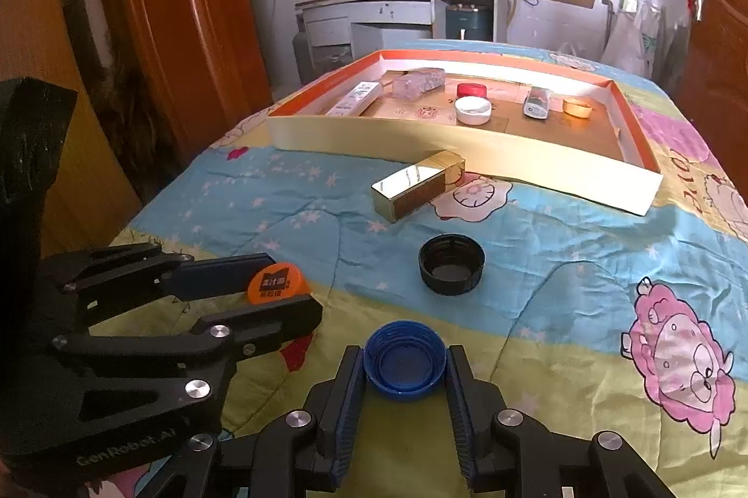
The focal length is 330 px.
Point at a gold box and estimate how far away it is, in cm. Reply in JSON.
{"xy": [418, 184], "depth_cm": 18.4}
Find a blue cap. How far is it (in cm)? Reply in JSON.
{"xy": [404, 367], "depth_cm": 12.1}
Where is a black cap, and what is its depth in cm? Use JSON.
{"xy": [452, 263], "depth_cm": 15.6}
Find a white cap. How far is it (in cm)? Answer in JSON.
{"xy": [471, 110], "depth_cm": 24.6}
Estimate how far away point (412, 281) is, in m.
0.157
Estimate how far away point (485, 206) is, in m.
0.186
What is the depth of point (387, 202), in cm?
18.0
